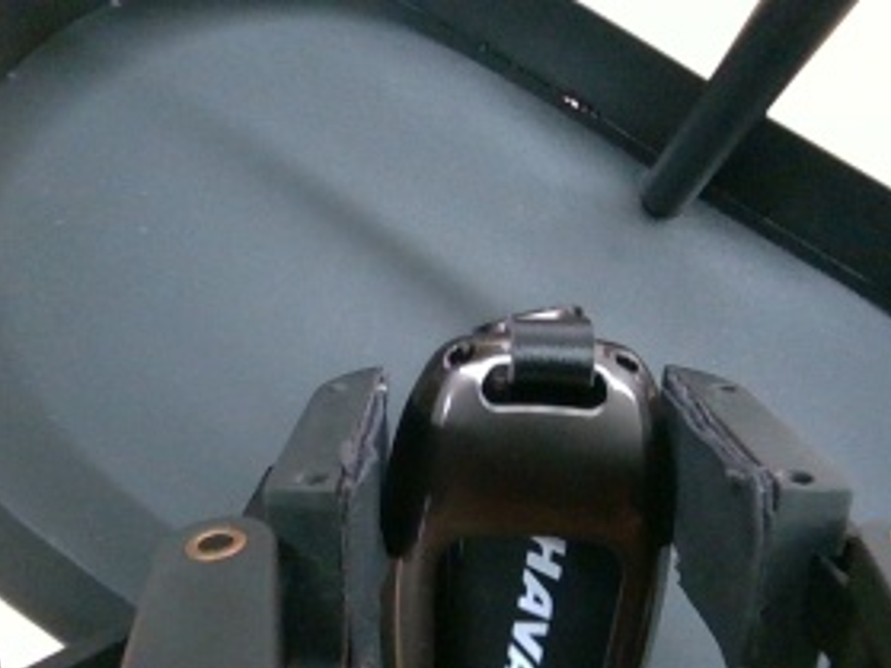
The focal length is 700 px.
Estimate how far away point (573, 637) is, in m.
0.089
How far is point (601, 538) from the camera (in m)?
0.088
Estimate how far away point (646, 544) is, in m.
0.089
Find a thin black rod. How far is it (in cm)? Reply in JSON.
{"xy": [752, 59], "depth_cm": 10.8}
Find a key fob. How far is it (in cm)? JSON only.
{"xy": [525, 497], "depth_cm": 8.8}
